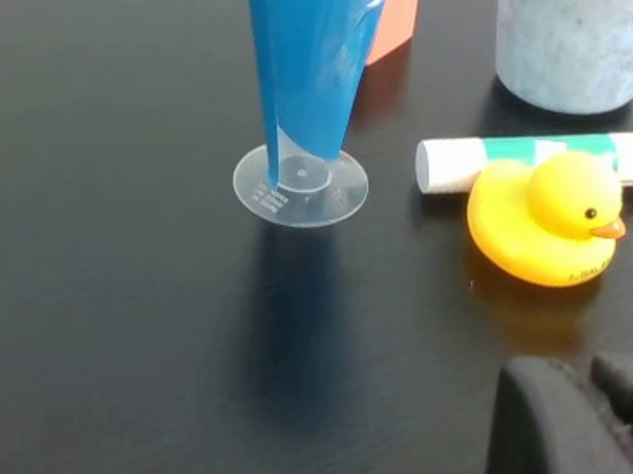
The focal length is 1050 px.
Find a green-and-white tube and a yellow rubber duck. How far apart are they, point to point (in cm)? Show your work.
Green-and-white tube: at (447, 163), depth ~ 39.4 cm
Yellow rubber duck: at (547, 224), depth ~ 35.5 cm
Gap in the image plane ~ 3.1 cm
Depth gap = 39.4 - 35.5 = 3.9 cm
Distance = sqrt(gap in the image plane**2 + depth gap**2) = sqrt(3.1**2 + 3.9**2) = 5.0 cm
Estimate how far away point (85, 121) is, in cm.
44.6
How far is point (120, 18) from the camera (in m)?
0.522
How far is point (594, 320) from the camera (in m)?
0.350
